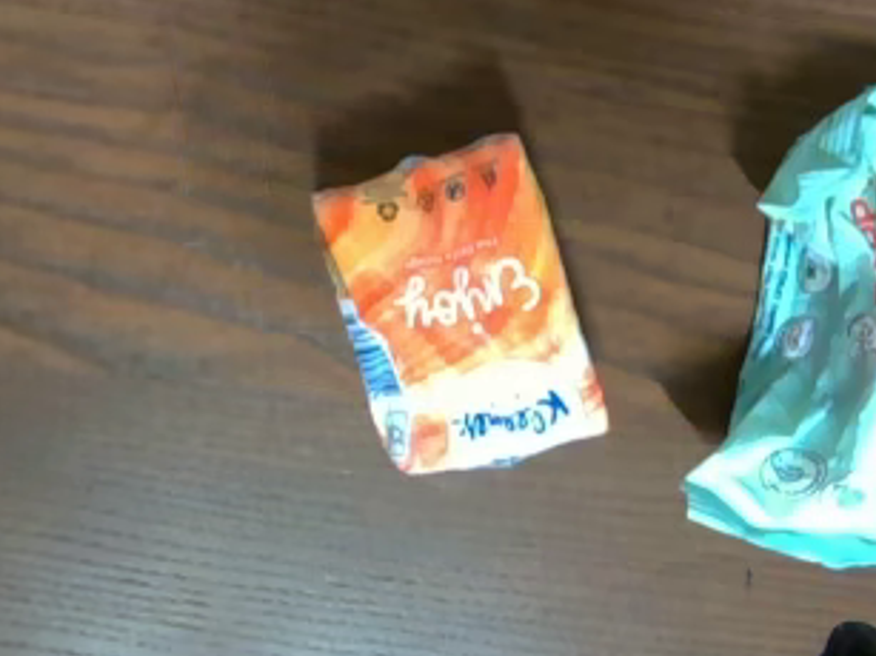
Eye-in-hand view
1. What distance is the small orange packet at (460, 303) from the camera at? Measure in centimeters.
20.7 centimeters
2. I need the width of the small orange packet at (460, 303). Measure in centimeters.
5.1 centimeters
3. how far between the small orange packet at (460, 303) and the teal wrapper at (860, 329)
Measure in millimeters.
90 millimeters
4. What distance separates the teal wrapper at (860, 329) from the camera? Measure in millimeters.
208 millimeters
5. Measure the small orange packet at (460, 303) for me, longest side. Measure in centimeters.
7.3 centimeters
